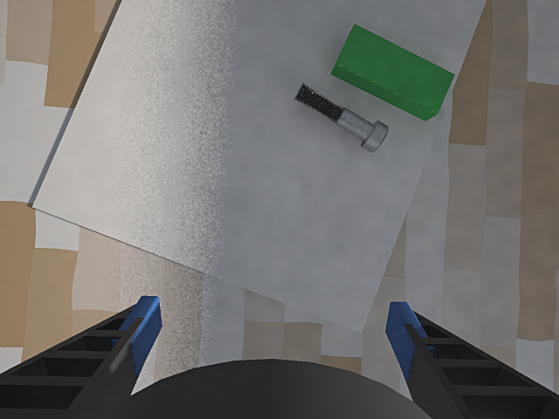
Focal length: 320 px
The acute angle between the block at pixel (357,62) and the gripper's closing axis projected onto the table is 23 degrees.
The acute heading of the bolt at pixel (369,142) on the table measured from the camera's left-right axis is 30 degrees.
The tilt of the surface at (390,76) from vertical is 90 degrees.
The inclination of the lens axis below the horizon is 86 degrees.
